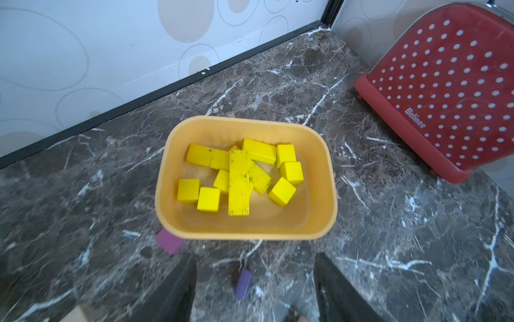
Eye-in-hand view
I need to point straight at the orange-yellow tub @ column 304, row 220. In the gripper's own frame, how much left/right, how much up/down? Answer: Right 82 millimeters, then down 132 millimeters
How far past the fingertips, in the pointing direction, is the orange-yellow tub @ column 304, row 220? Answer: 163 millimeters
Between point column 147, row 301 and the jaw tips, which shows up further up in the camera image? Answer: The jaw tips
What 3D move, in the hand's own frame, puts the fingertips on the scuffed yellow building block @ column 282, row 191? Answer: Right 44 millimeters, then down 81 millimeters, then forward 169 millimeters
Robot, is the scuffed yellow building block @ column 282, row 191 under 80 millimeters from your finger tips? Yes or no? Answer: No
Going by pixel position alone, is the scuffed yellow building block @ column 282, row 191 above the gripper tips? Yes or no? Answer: Yes
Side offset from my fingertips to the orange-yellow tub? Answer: Right 82 millimeters
